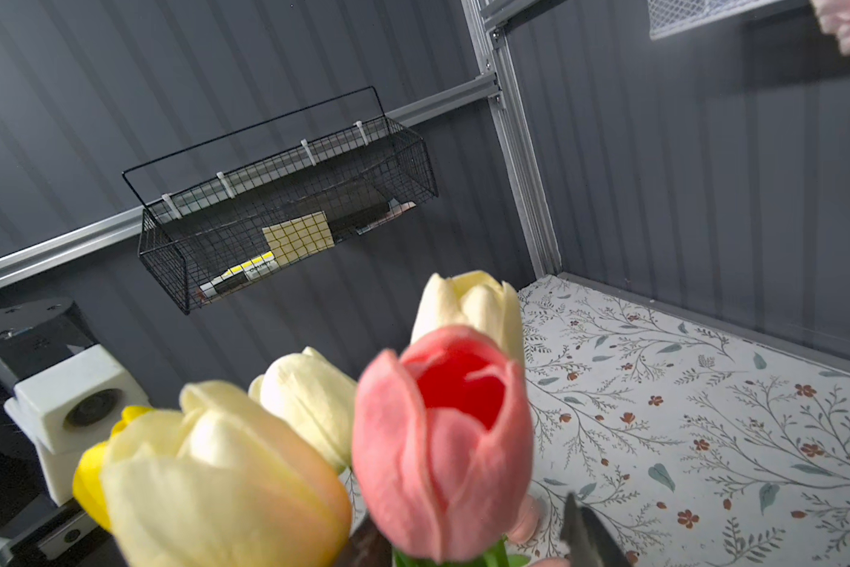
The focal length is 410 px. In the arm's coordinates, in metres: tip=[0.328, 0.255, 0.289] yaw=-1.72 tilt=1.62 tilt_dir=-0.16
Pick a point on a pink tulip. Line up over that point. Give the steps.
Pink tulip: at (444, 434)
Where the gripper would land: (487, 530)
Offset right in the picture ≈ 0.003 m
Offset up in the picture ≈ -0.012 m (measured parallel to the ground, though from here the point appears above the landing spot)
Picture right, in the arm's axes = (cos(yaw), sin(yaw)) = (cos(-1.72), sin(-1.72)) = (-0.149, -0.989)
Picture up, in the arm's axes = (-sin(yaw), cos(yaw)) = (0.989, -0.149)
Move = offset right × picture right + offset up × picture up = 0.003 × (-0.149, -0.989) + (-0.012) × (0.989, -0.149) = (-0.012, -0.001) m
Target = tip + move = (0.328, 0.255) + (-0.012, -0.001) = (0.316, 0.254) m
Distance to move = √((-0.012)² + (-0.001)²) = 0.012 m
Lined up before the move (within 0.02 m)? 0.012 < 0.02, so yes
